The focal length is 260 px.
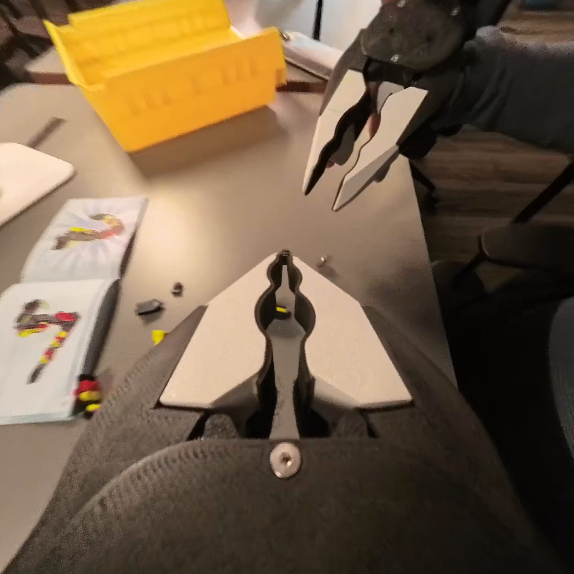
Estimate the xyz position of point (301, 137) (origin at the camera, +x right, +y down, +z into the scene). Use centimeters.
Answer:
(2.3, -24.2, 41.5)

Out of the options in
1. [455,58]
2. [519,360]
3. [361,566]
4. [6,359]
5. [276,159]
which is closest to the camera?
[361,566]

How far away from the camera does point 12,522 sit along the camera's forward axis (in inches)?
7.17

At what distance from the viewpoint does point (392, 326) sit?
0.088 metres

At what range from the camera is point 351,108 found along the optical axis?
206 mm

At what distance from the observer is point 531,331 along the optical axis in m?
0.282

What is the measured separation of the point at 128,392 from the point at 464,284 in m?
1.105

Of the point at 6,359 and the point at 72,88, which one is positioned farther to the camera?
the point at 72,88

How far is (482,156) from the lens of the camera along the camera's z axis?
1.431m

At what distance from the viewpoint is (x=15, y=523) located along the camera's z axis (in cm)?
18.2

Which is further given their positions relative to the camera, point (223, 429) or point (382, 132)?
point (382, 132)

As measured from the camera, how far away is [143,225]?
0.323 m

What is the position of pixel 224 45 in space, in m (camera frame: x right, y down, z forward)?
(-0.085, -0.328, 0.347)

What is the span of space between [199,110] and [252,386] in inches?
18.37

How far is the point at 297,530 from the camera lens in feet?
0.138

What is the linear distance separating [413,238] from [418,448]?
294 mm

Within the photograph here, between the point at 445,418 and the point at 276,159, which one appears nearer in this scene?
the point at 445,418

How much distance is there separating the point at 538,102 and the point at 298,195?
251mm

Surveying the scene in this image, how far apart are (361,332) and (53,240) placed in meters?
0.376

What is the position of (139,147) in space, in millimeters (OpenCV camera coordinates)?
(-228, -216, 397)

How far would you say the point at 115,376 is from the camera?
0.759ft

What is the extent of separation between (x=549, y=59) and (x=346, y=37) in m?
0.535

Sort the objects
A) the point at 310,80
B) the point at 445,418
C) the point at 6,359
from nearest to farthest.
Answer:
the point at 445,418
the point at 6,359
the point at 310,80
